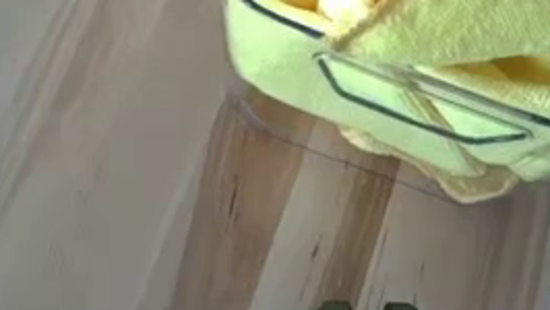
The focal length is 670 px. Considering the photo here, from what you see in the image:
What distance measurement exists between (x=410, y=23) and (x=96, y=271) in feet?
0.56

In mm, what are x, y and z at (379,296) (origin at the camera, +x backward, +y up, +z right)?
(-292, -63, 47)

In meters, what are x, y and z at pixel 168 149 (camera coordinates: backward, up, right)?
(-0.307, 0.002, -0.047)

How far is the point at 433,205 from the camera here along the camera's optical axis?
1.021 ft

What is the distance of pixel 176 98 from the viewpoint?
31.7 cm

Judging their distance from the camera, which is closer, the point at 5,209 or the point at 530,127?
the point at 530,127

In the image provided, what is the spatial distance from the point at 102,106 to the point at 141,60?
0.03m

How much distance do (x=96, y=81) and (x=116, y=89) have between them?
1.0cm

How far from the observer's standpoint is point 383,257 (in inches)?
11.79

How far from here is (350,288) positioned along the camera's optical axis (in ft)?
0.96

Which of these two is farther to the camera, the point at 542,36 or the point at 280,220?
the point at 280,220

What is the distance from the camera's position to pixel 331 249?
29.8cm

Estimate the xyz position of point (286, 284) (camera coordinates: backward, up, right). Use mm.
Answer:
(-289, -57, 5)

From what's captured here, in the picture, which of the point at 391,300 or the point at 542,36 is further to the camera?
the point at 391,300

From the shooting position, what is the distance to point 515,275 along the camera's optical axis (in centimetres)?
30.3

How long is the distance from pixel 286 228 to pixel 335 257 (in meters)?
0.03

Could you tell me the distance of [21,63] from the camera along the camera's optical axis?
31.5 cm

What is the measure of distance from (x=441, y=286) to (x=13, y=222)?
0.19 metres

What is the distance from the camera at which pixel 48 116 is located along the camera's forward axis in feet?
1.00

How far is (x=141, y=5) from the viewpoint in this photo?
333mm

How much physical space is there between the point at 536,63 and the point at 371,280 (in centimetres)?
12.3
